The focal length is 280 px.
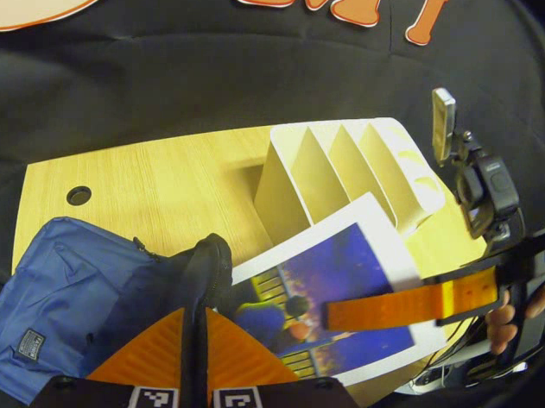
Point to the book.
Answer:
[326,289]

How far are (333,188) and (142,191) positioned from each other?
0.387 meters

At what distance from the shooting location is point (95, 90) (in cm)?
39.3

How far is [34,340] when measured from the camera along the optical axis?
0.211m

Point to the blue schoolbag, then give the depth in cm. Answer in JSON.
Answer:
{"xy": [49, 306], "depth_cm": 25.0}

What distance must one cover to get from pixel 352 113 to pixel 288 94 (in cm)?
32.8

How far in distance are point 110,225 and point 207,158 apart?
29.2 centimetres

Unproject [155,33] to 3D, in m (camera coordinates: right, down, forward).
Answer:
(-0.166, -0.325, 0.343)

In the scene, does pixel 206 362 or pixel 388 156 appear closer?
pixel 206 362

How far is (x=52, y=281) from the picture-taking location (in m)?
0.271

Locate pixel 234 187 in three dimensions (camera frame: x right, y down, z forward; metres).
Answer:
(-0.083, -0.041, 0.603)

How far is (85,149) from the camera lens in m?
0.530

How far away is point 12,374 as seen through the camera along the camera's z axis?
15.9 centimetres

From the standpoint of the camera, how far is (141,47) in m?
0.356

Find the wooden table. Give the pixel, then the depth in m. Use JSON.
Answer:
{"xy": [144, 185], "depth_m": 0.545}

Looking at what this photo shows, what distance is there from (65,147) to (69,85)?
0.680 feet

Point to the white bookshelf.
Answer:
[343,172]

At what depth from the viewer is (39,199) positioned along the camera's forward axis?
17.61 inches

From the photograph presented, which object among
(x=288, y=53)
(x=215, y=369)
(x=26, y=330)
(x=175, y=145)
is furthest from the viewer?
(x=175, y=145)

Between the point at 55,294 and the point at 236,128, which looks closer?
the point at 55,294

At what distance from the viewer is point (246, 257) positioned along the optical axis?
510 millimetres
